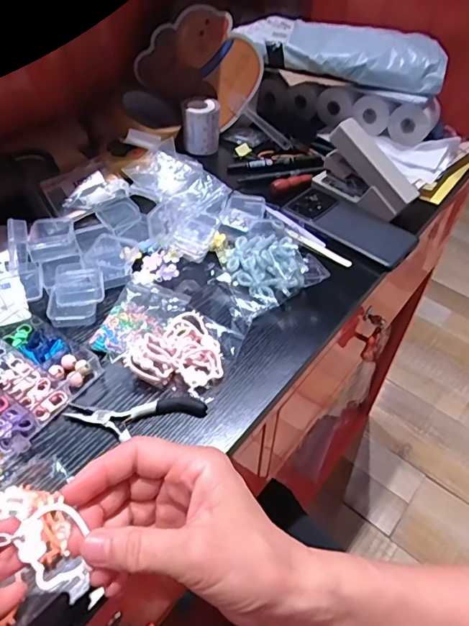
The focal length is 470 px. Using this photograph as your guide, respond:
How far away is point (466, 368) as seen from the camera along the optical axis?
132.4cm

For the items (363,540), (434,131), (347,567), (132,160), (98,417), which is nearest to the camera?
(347,567)

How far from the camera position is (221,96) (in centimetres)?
68.0

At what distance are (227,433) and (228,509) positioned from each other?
0.459 feet

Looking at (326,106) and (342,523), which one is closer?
(326,106)

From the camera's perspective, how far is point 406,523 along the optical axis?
3.537 ft

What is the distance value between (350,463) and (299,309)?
0.79 m

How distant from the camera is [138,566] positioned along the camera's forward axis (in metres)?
0.24

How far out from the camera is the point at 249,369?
1.435 ft

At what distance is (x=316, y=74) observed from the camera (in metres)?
0.65

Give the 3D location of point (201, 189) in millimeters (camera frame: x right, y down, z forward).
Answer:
(-41, -152, 582)

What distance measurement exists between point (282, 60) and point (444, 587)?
0.63m

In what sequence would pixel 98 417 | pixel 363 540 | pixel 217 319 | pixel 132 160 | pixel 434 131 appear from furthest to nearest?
pixel 363 540 → pixel 434 131 → pixel 132 160 → pixel 217 319 → pixel 98 417

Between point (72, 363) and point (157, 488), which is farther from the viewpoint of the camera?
point (72, 363)

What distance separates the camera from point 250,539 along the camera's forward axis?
0.25 meters

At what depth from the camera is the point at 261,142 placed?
709 mm

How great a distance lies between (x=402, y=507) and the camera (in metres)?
1.10

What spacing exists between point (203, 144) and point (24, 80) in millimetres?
240

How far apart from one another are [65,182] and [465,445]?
3.656 ft

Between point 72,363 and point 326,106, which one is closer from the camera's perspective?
point 72,363

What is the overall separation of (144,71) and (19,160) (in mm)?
241

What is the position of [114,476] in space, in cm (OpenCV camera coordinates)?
(-6.9, 9.4, 27.1)

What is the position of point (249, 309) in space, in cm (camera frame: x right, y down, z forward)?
(1.5, -0.4, 48.6)
